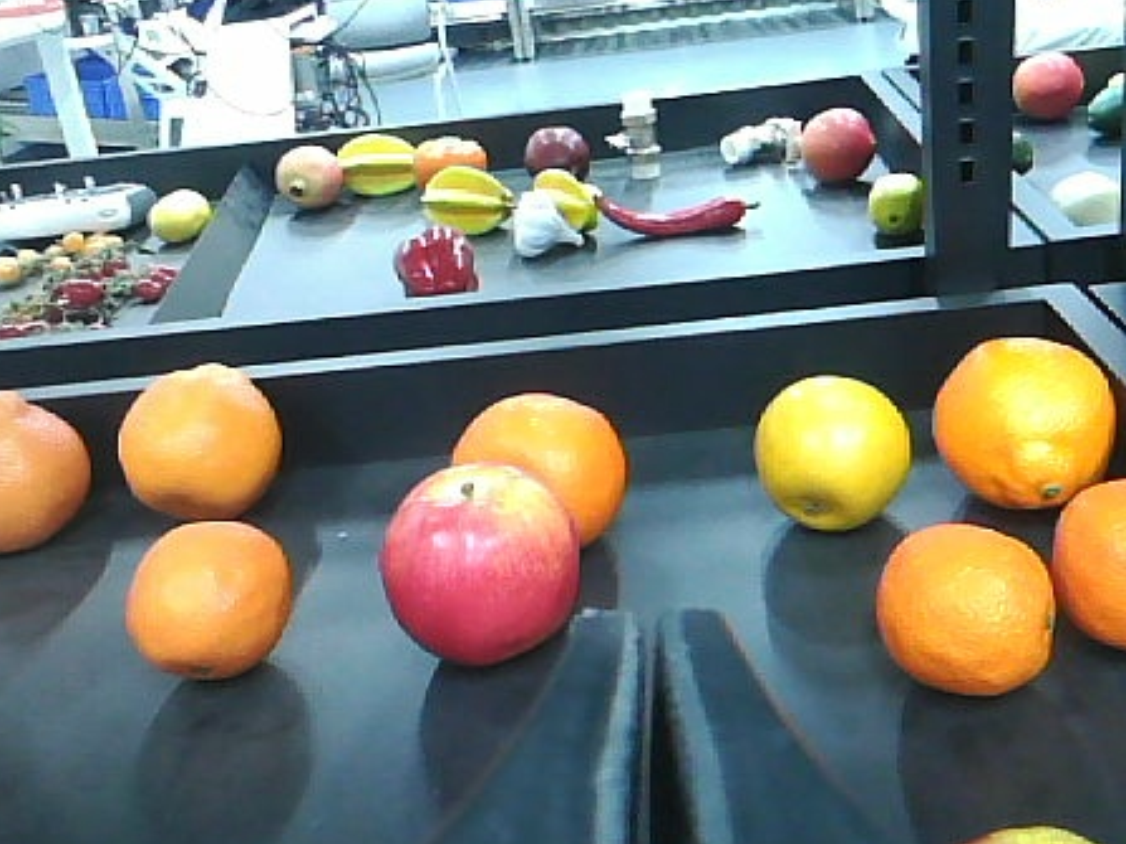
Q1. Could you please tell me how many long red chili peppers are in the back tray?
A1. One chili pepper

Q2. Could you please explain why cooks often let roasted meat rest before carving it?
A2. Resting helps the meat keep more of its juices when it is carved.

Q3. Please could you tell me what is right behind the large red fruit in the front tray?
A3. An orange

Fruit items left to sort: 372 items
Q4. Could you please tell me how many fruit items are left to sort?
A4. There are 372 fruit items left to sort.

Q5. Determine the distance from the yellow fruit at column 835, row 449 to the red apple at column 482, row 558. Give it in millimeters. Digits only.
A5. 198

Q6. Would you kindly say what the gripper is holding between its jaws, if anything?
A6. Nothing

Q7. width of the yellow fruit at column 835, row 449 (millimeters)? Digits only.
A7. 85

